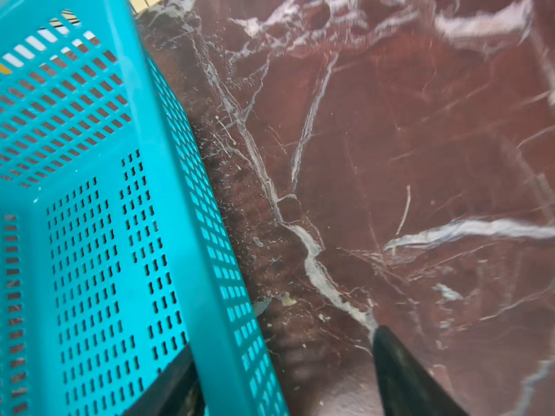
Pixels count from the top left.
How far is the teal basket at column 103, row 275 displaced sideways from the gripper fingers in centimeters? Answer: 17.2 centimeters left
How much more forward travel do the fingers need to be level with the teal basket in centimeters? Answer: approximately 9.7 centimeters
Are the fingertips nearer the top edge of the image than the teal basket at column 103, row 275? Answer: no
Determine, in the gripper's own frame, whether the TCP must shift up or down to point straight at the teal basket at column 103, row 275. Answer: down
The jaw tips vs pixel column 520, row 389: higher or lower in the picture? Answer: higher
